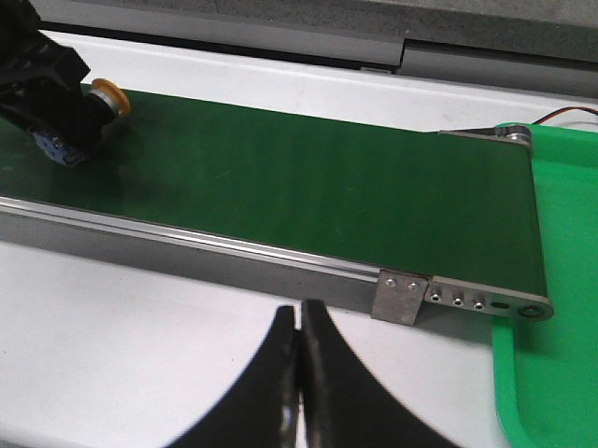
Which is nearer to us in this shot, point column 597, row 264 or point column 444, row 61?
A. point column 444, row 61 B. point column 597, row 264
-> B
